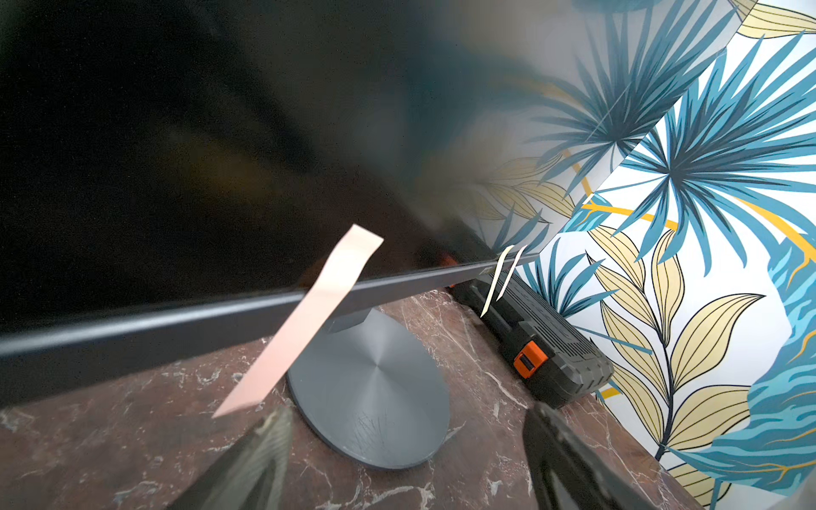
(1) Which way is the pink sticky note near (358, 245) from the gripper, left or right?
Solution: left
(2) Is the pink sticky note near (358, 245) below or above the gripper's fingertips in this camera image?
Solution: above
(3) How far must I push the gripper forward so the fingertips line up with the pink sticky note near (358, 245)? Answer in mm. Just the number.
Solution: 22
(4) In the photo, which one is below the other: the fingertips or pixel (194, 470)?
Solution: pixel (194, 470)
